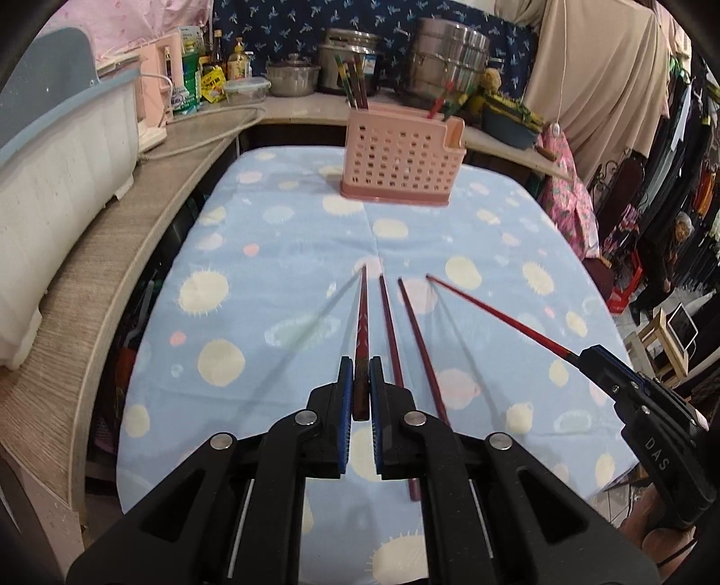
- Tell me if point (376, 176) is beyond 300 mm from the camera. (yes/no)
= Yes
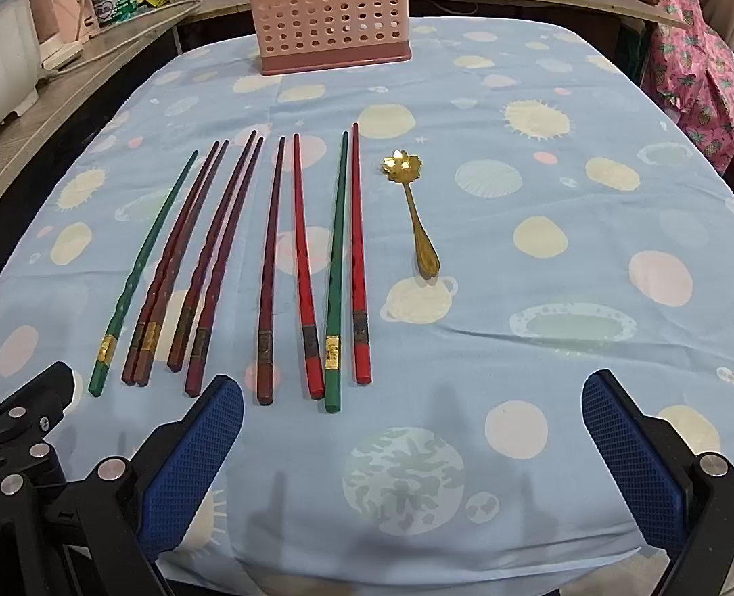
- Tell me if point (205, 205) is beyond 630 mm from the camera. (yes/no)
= No
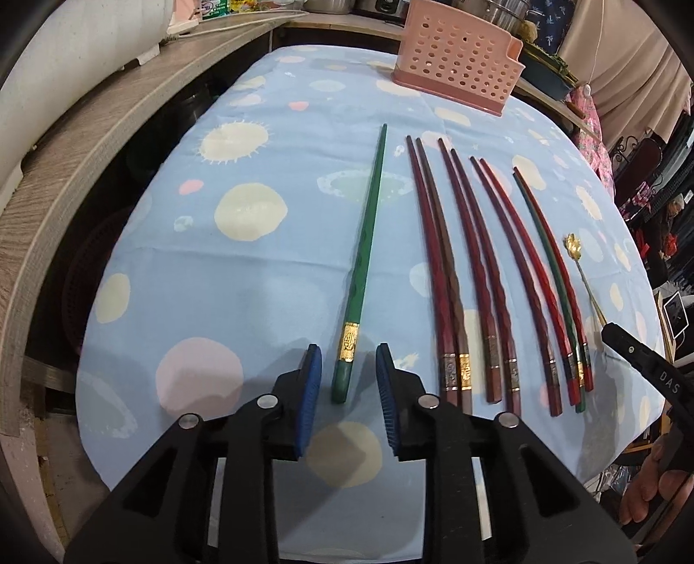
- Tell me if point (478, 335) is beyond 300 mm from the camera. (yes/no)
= No
